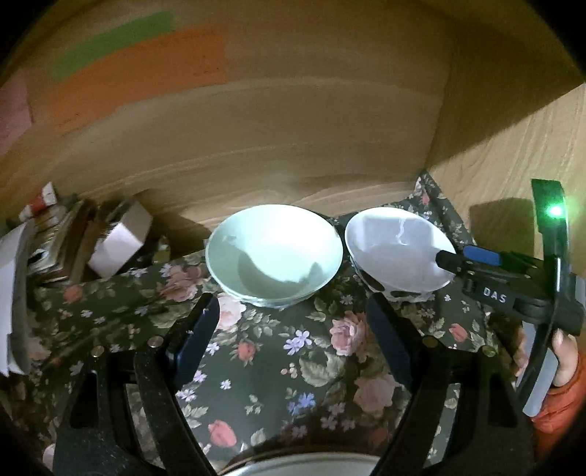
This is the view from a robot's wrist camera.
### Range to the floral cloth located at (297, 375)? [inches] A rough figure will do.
7 inches

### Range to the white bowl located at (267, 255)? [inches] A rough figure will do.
11 inches

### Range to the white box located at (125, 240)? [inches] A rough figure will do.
7 inches

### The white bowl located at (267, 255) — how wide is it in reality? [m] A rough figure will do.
0.14 metres

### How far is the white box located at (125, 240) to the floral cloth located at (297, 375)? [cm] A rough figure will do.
21 centimetres

